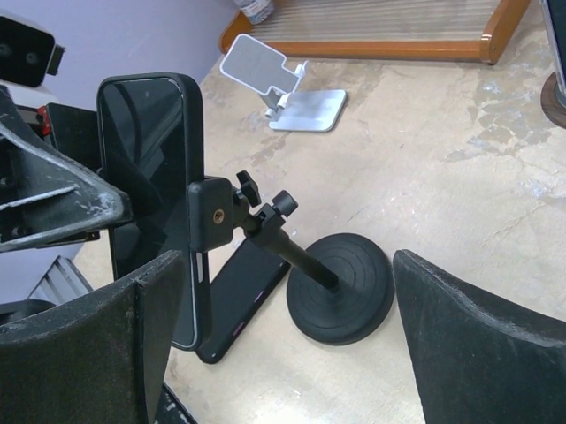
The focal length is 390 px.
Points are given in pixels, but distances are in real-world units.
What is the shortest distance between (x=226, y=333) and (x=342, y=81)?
36.2 cm

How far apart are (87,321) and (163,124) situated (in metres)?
0.13

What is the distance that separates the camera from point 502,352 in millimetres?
71

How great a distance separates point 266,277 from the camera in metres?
0.42

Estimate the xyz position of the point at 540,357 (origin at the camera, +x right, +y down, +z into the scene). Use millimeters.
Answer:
(42, 24, 60)

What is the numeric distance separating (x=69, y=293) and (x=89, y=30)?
428 mm

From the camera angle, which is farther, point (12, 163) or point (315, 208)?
point (315, 208)

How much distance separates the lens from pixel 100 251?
657mm

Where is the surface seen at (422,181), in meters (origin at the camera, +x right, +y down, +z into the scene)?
(0.143, -0.031, 0.391)

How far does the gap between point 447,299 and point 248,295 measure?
34.7cm

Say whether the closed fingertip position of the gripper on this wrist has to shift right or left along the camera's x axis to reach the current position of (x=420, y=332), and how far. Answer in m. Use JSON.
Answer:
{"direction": "right", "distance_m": 0.041}

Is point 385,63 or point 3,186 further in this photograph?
point 385,63

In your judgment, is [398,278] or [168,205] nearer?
[398,278]

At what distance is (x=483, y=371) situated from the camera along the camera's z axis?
0.08 m

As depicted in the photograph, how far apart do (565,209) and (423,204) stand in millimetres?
118

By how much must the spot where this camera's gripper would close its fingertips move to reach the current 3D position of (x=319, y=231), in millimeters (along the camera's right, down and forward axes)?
(39, 5, 281)

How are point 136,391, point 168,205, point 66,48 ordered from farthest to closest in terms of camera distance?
1. point 66,48
2. point 168,205
3. point 136,391

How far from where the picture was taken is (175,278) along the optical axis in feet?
0.45

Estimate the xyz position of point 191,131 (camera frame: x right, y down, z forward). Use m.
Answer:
(-0.045, -0.039, 0.189)

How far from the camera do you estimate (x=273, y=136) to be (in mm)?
553

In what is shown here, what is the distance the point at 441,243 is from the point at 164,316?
291 millimetres

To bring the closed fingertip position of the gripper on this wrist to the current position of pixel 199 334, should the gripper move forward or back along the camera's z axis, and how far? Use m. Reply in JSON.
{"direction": "forward", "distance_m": 0.062}

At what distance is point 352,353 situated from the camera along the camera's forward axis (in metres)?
0.34

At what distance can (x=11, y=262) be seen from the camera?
0.67m

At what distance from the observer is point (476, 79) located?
16.35 inches

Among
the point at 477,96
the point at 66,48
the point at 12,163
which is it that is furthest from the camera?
the point at 66,48

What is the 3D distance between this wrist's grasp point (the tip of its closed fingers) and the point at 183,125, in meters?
0.09
